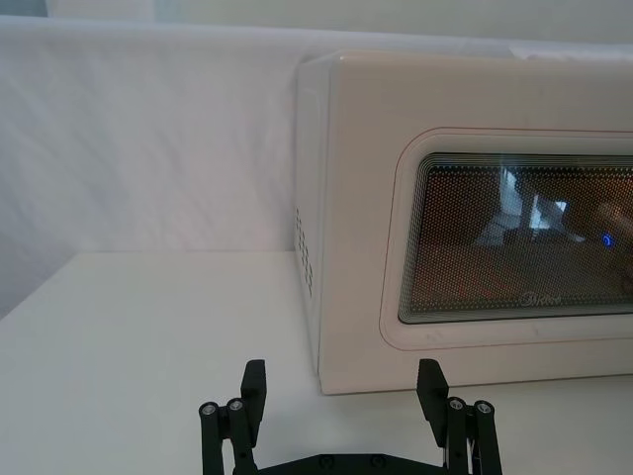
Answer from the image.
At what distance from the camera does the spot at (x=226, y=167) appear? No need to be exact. About 21 in.
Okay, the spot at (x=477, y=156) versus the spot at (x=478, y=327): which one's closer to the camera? The spot at (x=477, y=156).
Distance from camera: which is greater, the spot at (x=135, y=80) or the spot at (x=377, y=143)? The spot at (x=135, y=80).
